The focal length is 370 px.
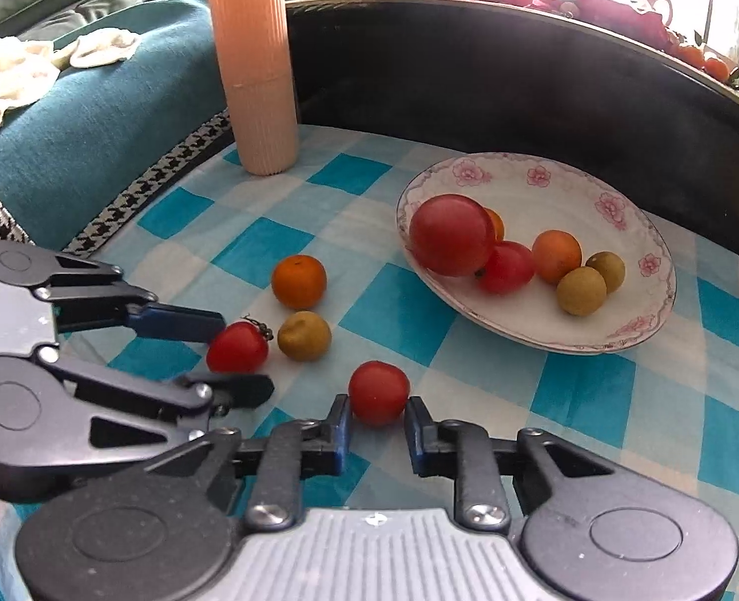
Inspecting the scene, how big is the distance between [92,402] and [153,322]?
67 mm

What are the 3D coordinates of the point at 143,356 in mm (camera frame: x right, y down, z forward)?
(-140, 33, 198)

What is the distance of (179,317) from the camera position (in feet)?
0.55

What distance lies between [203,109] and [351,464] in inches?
13.26

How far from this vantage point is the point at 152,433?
0.09 metres

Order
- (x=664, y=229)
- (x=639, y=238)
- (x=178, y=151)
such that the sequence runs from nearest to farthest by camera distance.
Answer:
(x=639, y=238)
(x=664, y=229)
(x=178, y=151)

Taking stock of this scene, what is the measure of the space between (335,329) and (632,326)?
16.5cm

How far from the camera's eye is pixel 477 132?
0.30 meters

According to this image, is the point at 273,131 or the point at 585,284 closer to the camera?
the point at 585,284

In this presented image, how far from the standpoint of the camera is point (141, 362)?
0.641ft

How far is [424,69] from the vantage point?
281 mm

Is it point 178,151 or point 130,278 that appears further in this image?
point 178,151

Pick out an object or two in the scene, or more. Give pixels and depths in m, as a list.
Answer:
- ribbed peach-coloured cylinder (260, 73): 0.242 m
- flowered plate (548, 178): 0.256 m

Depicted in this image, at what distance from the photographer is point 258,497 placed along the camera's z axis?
0.06 metres

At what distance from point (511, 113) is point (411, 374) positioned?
239 mm

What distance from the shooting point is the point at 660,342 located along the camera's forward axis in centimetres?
17.8

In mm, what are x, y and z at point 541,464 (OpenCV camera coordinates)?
(38, 35, 69)

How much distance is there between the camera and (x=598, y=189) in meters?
0.23
